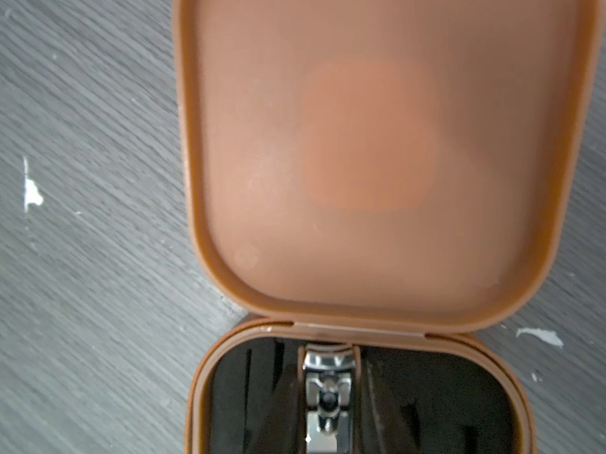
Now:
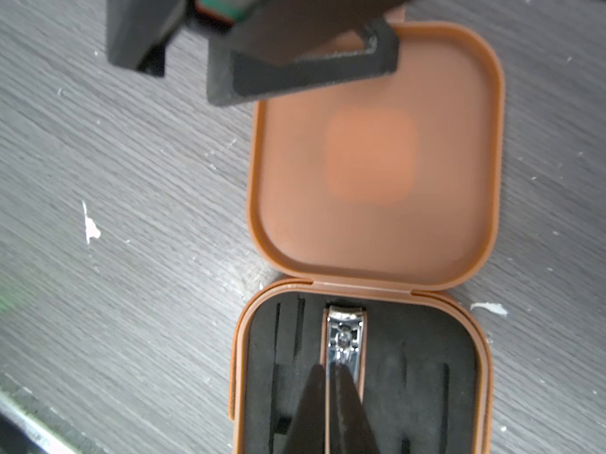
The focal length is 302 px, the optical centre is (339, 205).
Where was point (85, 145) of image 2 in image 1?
[35, 85]
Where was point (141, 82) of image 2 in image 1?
[115, 11]
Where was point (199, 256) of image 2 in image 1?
[170, 240]
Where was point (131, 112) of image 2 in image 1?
[98, 47]
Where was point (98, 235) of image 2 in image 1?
[39, 202]
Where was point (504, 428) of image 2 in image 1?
out of view
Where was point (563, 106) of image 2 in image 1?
out of view
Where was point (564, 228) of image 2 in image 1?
out of view
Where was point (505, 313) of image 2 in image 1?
[560, 344]
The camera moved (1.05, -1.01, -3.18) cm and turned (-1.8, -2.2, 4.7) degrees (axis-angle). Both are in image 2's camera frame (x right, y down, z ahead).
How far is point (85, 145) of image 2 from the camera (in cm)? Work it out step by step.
Same point in image 1: (35, 85)
Lens distortion: small, but non-square pixels can throw off triangulation
Estimated depth: about 15.6 cm
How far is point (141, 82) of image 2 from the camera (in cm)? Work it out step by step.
Same point in image 1: (115, 11)
Lens distortion: small, but non-square pixels can throw off triangulation
Estimated depth: about 15.0 cm
